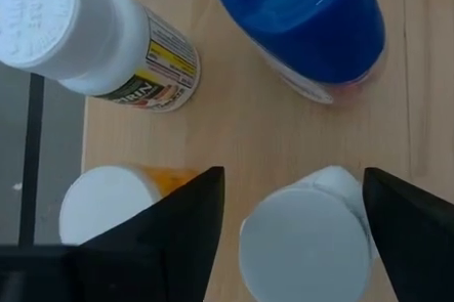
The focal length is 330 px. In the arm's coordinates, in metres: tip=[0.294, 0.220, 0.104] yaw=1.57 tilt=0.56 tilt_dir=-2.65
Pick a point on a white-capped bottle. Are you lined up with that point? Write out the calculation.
White-capped bottle: at (304, 246)
Going straight down, the gripper lands at: (301, 184)
Offset right in the picture ≈ 0.004 m
Offset up in the picture ≈ -0.017 m
Picture right, in the arm's axes = (cos(yaw), sin(yaw)) = (cos(1.57), sin(1.57)) = (0.001, 1.000)
Picture up, in the arm's axes = (-sin(yaw), cos(yaw)) = (-1.000, 0.001)
Move = offset right × picture right + offset up × picture up = 0.004 × (0.001, 1.000) + (-0.017) × (-1.000, 0.001) = (0.017, 0.004) m
Goal = tip + move = (0.294, 0.220) + (0.017, 0.004) = (0.311, 0.224) m
Distance to move = √(0.017² + 0.004²) = 0.017 m
Lined up (within 0.02 m)? 0.017 < 0.02, so yes
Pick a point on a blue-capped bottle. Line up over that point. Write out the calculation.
Blue-capped bottle: at (304, 10)
Going straight down, the gripper lands at: (301, 184)
Offset right in the picture ≈ 0.007 m
Offset up in the picture ≈ 0.050 m
Picture right, in the arm's axes = (cos(yaw), sin(yaw)) = (cos(1.57), sin(1.57)) = (0.001, 1.000)
Picture up, in the arm's axes = (-sin(yaw), cos(yaw)) = (-1.000, 0.001)
Move = offset right × picture right + offset up × picture up = 0.007 × (0.001, 1.000) + 0.050 × (-1.000, 0.001) = (-0.050, 0.007) m
Goal = tip + move = (0.294, 0.220) + (-0.050, 0.007) = (0.244, 0.227) m
Distance to move = √((-0.050)² + 0.007²) = 0.050 m
Lined up before moving (within 0.02 m)? 0.050 ≥ 0.02, so no
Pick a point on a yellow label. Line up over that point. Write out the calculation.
Yellow label: at (172, 59)
Going straight down, the gripper lands at: (301, 184)
Offset right in the picture ≈ -0.072 m
Offset up in the picture ≈ 0.062 m
Picture right, in the arm's axes = (cos(yaw), sin(yaw)) = (cos(1.57), sin(1.57)) = (0.001, 1.000)
Picture up, in the arm's axes = (-sin(yaw), cos(yaw)) = (-1.000, 0.001)
Move = offset right × picture right + offset up × picture up = -0.072 × (0.001, 1.000) + 0.062 × (-1.000, 0.001) = (-0.062, -0.072) m
Goal = tip + move = (0.294, 0.220) + (-0.062, -0.072) = (0.232, 0.148) m
Distance to move = √((-0.062)² + (-0.072)²) = 0.095 m
Lined up before moving (within 0.02 m)? 0.095 ≥ 0.02, so no
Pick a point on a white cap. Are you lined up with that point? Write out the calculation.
White cap: at (110, 203)
Going straight down, the gripper lands at: (301, 184)
Offset right in the picture ≈ -0.076 m
Offset up in the picture ≈ -0.007 m
Picture right, in the arm's axes = (cos(yaw), sin(yaw)) = (cos(1.57), sin(1.57)) = (0.001, 1.000)
Picture up, in the arm's axes = (-sin(yaw), cos(yaw)) = (-1.000, 0.001)
Move = offset right × picture right + offset up × picture up = -0.076 × (0.001, 1.000) + (-0.007) × (-1.000, 0.001) = (0.007, -0.076) m
Goal = tip + move = (0.294, 0.220) + (0.007, -0.076) = (0.301, 0.144) m
Distance to move = √(0.007² + (-0.076)²) = 0.076 m
Lined up (within 0.02 m)? 0.076 ≥ 0.02, so no
